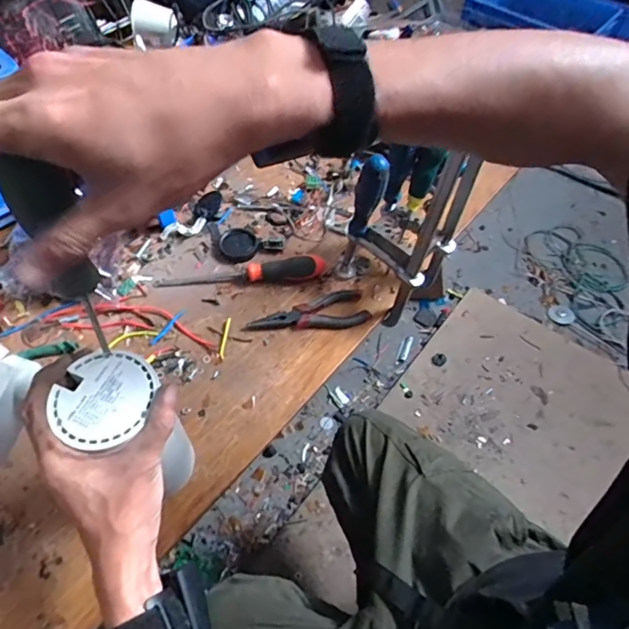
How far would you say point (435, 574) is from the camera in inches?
23.78

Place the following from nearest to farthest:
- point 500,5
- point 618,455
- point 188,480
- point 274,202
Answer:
point 188,480
point 274,202
point 618,455
point 500,5

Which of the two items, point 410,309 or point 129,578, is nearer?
point 129,578

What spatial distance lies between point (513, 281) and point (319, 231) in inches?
43.73

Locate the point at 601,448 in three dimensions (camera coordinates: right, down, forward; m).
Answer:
(0.729, 0.340, 1.194)

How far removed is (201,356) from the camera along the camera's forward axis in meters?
0.57

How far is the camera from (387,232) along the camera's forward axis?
576 millimetres

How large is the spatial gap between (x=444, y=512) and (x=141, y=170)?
0.60 metres

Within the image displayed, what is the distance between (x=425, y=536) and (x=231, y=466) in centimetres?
30.7

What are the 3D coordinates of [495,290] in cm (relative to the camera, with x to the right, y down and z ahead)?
(60.7, -8.2, 158.1)

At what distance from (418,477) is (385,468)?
56mm

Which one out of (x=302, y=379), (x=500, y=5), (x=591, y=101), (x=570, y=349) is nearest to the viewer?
(x=591, y=101)

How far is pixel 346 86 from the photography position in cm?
23.1

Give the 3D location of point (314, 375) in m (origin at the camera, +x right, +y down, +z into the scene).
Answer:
(0.000, 0.073, 0.564)

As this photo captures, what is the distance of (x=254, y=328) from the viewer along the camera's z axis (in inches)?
23.56

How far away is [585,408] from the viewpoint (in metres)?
1.27

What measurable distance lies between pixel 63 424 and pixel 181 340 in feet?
0.82

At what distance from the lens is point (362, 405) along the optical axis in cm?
132.2

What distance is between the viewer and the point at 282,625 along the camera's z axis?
62.6 cm

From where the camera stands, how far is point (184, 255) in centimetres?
66.2

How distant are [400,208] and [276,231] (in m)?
0.19

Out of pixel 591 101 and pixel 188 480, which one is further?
pixel 188 480

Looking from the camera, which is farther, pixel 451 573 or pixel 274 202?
pixel 274 202
